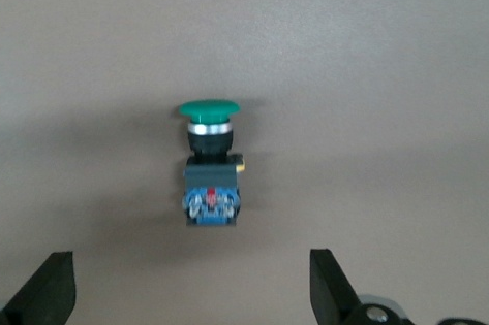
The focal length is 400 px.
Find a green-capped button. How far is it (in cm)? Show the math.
Position in the image: (203, 110)
Edge pixels: (181, 114), (239, 109)
Apparent span = √((239 - 181)² + (114 - 109)²) = 58 px
Real span ≈ 3.9 cm
Distance from the camera = focal length × real span / apparent span = 400 × 3.9 / 58 = 26.9 cm
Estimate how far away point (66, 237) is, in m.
0.291
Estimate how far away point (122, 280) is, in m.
0.293
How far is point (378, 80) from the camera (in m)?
0.278
